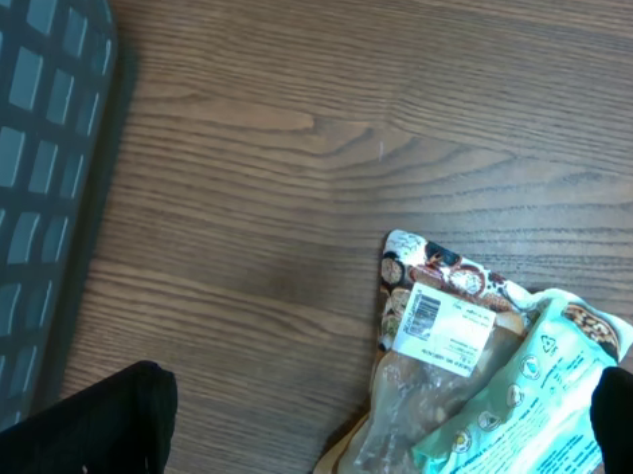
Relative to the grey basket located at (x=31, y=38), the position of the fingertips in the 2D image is lower.
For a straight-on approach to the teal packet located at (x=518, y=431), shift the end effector 7cm right and 12cm down.
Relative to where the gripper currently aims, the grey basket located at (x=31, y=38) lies 15cm left and 7cm up.
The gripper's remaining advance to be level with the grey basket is 14cm.
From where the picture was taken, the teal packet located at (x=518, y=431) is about 22cm away.
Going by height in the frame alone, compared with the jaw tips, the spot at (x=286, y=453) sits lower.
